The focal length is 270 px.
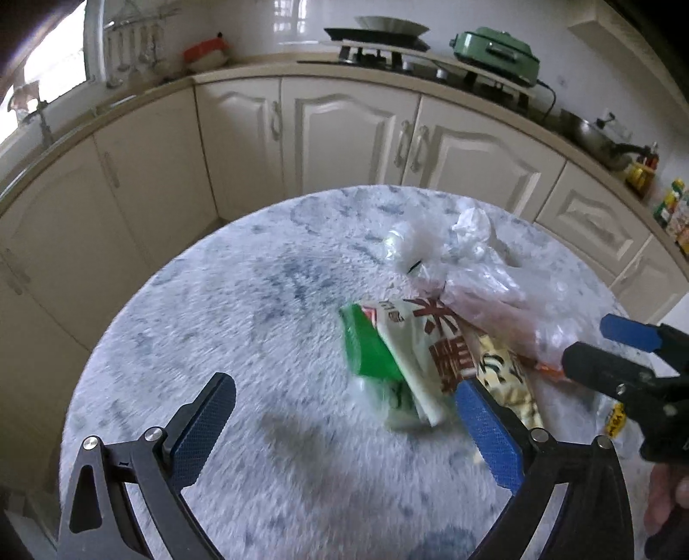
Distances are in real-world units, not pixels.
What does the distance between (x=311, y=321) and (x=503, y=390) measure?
114 millimetres

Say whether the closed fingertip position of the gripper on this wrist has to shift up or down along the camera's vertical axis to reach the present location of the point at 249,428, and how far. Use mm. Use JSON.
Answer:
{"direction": "down", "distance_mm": 28}

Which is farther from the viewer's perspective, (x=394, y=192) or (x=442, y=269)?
(x=394, y=192)

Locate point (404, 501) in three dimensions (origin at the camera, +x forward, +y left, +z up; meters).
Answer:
(0.102, -0.029, -0.096)

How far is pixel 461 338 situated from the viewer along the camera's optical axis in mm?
137

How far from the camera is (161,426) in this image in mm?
110

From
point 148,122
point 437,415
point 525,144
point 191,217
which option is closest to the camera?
point 437,415

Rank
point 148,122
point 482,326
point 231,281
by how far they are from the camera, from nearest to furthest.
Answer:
point 482,326
point 231,281
point 148,122

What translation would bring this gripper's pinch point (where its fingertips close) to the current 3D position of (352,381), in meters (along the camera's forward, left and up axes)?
(0.007, -0.004, -0.008)

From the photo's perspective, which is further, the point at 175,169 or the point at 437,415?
the point at 175,169

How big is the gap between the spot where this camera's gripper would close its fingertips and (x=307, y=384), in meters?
0.021

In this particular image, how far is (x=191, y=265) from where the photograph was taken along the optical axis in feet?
0.575

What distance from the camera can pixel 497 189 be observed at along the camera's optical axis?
1.911 ft

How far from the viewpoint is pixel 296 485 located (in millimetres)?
104

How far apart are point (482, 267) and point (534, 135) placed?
0.578 metres

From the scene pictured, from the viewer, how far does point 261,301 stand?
0.162 metres

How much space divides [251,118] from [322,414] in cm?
89.0

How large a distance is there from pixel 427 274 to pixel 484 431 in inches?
3.88

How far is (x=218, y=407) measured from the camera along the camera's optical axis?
9.3cm

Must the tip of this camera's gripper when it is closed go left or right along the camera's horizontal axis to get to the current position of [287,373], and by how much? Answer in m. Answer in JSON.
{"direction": "left", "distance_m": 0.030}

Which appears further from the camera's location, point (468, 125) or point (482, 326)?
point (468, 125)

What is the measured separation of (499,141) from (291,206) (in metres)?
0.577

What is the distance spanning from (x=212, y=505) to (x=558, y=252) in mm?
368

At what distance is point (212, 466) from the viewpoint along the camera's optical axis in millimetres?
103

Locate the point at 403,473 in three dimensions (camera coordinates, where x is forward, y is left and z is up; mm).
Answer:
(111, -29, -84)

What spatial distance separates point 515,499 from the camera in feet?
0.139

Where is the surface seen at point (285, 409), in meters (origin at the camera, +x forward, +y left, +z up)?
(0.126, 0.030, -0.054)
